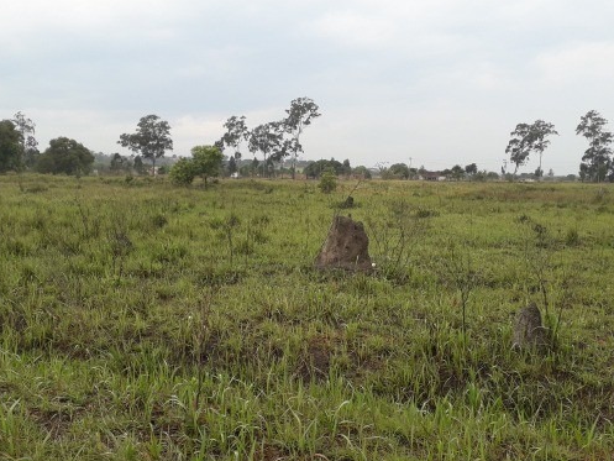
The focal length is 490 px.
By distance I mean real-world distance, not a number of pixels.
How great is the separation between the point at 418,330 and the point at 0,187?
26321mm

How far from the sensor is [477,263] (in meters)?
8.39

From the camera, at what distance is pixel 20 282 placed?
6.12m

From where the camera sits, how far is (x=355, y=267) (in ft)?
23.6

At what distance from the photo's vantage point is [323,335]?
488 cm

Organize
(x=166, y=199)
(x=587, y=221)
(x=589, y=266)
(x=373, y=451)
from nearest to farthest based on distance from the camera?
(x=373, y=451), (x=589, y=266), (x=587, y=221), (x=166, y=199)

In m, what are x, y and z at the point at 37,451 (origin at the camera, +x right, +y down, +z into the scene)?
(-1.47, 1.20, 2.63)

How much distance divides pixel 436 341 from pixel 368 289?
1847mm

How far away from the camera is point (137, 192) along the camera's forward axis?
24.2 m

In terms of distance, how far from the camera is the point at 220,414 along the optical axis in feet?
10.2

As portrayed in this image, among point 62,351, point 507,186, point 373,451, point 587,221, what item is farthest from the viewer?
point 507,186

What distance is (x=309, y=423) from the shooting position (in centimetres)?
315

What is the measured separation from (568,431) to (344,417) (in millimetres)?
1550

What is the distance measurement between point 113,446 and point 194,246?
6198mm

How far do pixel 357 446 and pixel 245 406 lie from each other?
0.79 meters

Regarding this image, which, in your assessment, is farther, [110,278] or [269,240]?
[269,240]

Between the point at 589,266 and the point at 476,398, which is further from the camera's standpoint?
the point at 589,266

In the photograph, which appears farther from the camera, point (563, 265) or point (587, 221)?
point (587, 221)

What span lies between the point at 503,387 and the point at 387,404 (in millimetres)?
1218

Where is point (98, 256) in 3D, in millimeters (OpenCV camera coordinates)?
(-3344, 415, 7673)

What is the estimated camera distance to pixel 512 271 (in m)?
7.67

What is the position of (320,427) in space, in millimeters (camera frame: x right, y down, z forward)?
(84, 1253, 3151)

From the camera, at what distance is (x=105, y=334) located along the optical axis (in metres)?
4.82
